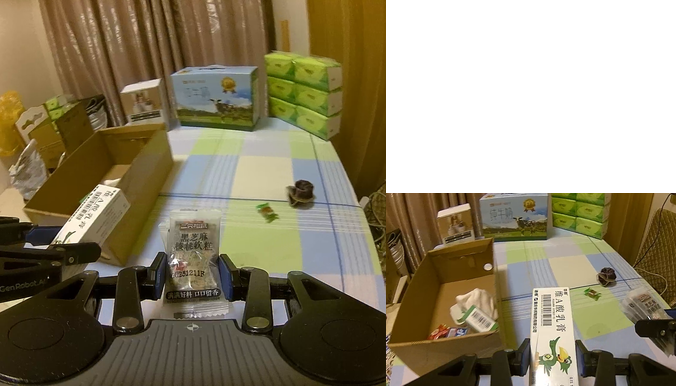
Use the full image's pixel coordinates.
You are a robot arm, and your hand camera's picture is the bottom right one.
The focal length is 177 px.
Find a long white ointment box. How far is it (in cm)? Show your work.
Location: (552, 325)
Edges: (530, 339), (574, 339)
Span in pixels = 574 - 530 = 44 px
Physical span ~ 3.7 cm
Depth = focal length * physical span / span in pixels = 177 * 3.7 / 44 = 14.9 cm
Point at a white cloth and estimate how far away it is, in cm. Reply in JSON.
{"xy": [478, 299], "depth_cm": 37.2}
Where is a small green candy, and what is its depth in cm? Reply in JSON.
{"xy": [591, 293], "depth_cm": 50.0}
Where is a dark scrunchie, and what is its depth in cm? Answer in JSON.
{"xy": [605, 276], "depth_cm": 51.3}
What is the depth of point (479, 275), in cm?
52.9
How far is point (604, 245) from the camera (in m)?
0.727
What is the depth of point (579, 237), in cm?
76.7
